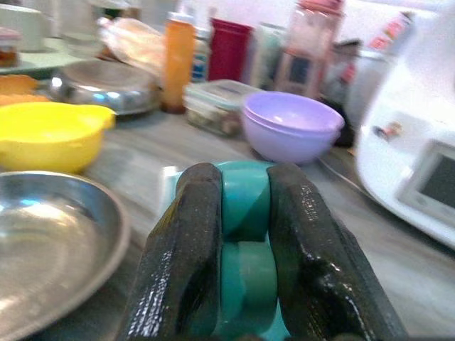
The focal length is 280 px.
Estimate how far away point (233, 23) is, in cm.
65.7
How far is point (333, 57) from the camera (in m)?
0.551
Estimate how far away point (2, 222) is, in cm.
23.9
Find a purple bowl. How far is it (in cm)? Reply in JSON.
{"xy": [280, 110], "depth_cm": 47.4}
